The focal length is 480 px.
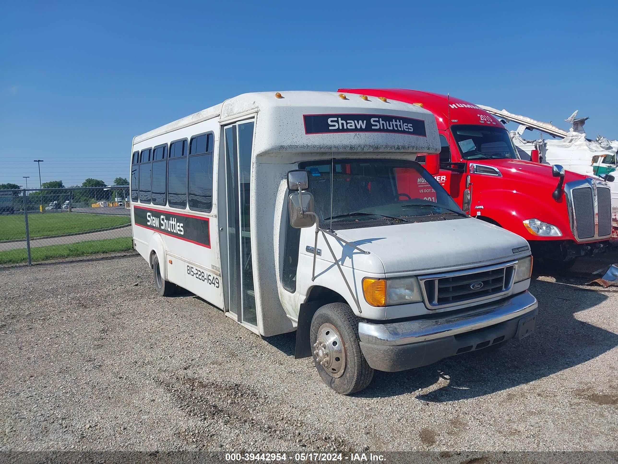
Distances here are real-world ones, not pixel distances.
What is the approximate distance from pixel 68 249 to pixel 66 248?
37cm

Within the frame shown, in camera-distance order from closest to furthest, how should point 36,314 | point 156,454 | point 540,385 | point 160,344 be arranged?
1. point 156,454
2. point 540,385
3. point 160,344
4. point 36,314

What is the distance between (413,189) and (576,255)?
4.24m

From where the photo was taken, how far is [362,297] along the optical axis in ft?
13.1

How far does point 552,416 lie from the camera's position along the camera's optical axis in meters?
3.96

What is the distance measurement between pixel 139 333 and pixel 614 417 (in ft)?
18.1

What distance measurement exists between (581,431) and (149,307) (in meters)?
6.36

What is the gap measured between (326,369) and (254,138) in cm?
242

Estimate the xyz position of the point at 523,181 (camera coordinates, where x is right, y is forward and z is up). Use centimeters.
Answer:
(348, 776, 82)

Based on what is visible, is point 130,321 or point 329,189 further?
point 130,321

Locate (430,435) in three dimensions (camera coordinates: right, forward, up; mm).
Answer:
(958, 3770, -1600)

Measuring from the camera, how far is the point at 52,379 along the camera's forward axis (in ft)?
16.8

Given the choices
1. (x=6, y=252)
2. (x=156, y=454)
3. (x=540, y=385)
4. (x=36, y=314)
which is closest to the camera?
(x=156, y=454)

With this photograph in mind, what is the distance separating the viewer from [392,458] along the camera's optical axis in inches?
138

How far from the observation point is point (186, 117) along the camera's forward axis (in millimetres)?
7109

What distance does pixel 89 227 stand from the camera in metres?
18.6

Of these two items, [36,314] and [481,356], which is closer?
[481,356]

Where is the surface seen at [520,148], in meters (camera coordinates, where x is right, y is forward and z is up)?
(6.02, 13.61, 2.37)

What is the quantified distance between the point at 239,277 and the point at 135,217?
17.3 ft

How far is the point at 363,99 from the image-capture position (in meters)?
5.46

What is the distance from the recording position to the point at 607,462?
10.9 ft

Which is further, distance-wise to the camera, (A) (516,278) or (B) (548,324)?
(B) (548,324)

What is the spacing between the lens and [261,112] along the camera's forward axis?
16.0 ft
